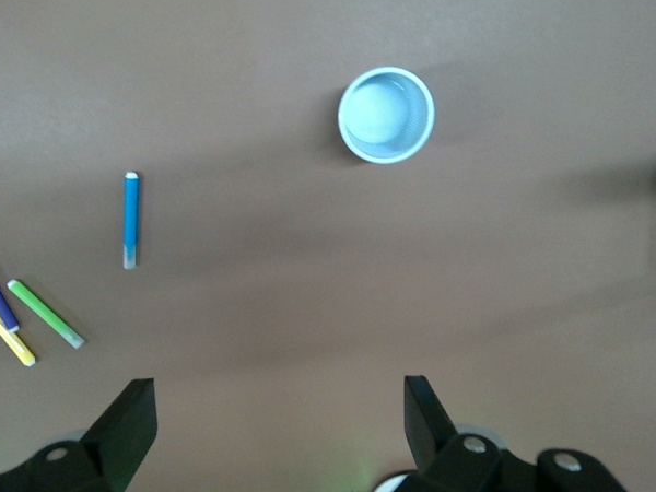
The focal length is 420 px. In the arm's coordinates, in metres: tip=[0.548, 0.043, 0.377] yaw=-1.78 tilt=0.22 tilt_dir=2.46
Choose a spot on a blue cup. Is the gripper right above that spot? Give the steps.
Blue cup: pixel (385, 116)
Going straight down, the gripper lands at: (328, 184)
Error right in the image ≈ 0.066 m
Error up in the image ≈ 0.083 m
Image right, in the arm's axes = (cos(yaw), sin(yaw)) = (cos(-1.78), sin(-1.78)) = (-0.208, -0.978)
Image up, in the arm's axes = (-sin(yaw), cos(yaw)) = (0.978, -0.208)
Move = error right × image right + error up × image up = 0.066 × (-0.208, -0.978) + 0.083 × (0.978, -0.208) = (0.067, -0.082) m
New position = tip + move = (0.548, 0.043) + (0.067, -0.082) = (0.615, -0.039) m
Length of the move = √(0.067² + (-0.082)²) = 0.106 m
Lined up (within 0.02 m)? 0.106 ≥ 0.02, so no
